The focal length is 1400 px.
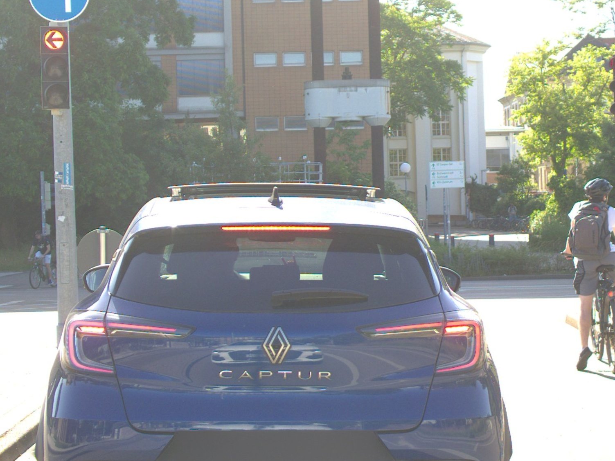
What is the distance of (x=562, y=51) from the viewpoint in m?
78.8

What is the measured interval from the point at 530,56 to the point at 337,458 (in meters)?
75.0

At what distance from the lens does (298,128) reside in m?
79.5

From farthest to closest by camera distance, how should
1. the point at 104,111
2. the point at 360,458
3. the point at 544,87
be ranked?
1. the point at 544,87
2. the point at 104,111
3. the point at 360,458

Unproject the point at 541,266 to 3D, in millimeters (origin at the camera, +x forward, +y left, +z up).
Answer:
(39673, -6648, -1018)

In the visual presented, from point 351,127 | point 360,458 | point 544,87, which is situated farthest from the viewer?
point 544,87

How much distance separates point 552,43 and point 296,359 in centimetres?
7639

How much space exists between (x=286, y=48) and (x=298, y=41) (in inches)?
29.6

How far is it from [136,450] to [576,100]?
7260 centimetres

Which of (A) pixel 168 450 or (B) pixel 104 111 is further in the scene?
(B) pixel 104 111

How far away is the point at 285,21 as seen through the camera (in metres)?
79.4

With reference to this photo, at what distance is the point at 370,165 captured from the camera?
2530 inches

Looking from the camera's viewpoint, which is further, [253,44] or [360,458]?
[253,44]

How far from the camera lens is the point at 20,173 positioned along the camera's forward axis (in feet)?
167

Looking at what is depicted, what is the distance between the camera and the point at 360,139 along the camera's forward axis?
67.3m

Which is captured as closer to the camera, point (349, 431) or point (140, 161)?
point (349, 431)

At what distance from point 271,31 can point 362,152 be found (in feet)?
50.7

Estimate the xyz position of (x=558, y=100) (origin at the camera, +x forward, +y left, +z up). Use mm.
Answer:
(75768, -13606, 6986)

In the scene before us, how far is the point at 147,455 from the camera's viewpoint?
4.88 meters

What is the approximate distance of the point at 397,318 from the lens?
16.6 ft

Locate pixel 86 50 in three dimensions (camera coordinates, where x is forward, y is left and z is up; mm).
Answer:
(62453, 9851, 7955)

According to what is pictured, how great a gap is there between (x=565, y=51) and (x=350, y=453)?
222 ft

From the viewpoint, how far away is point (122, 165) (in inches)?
2113
